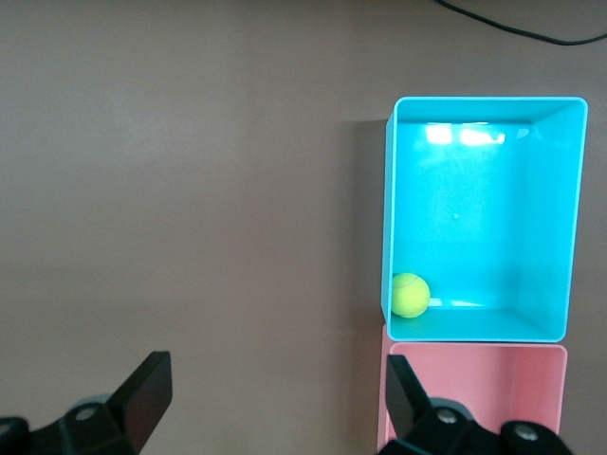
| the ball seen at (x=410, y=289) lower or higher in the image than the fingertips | higher |
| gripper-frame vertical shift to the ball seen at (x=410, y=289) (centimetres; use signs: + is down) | 7.2 |
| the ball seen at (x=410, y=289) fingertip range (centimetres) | 40.8 |
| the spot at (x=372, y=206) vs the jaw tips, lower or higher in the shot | higher |
